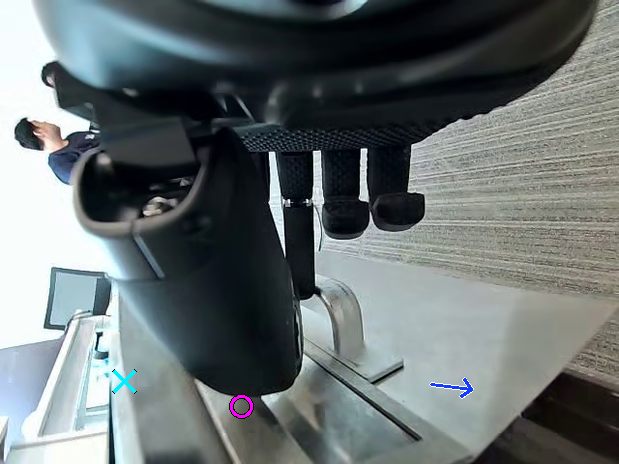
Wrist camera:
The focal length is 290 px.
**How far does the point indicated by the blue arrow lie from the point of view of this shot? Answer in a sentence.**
From the look of it, the point indicated by the blue arrow is 11.7 centimeters from the camera.

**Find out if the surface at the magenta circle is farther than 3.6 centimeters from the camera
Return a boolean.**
true

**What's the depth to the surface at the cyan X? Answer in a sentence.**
The z-distance from the camera to the surface at the cyan X is 6.6 centimeters.

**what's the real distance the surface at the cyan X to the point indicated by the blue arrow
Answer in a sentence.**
The surface at the cyan X and the point indicated by the blue arrow sit about 12.2 centimeters from each other.

